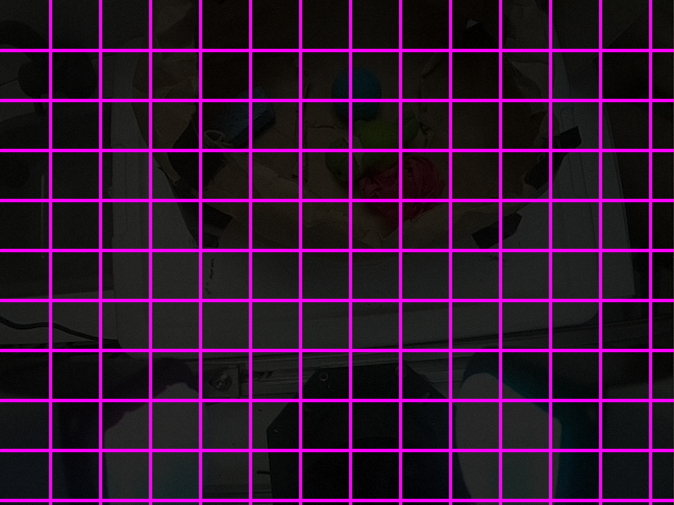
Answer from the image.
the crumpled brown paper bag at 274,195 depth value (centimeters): 17.0
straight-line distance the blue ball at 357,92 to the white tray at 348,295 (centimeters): 16.0
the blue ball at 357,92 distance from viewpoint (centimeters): 26.5
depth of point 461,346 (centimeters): 27.9
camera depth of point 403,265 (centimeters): 28.6
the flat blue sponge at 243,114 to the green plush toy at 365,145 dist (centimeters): 10.3
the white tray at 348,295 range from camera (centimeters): 28.5
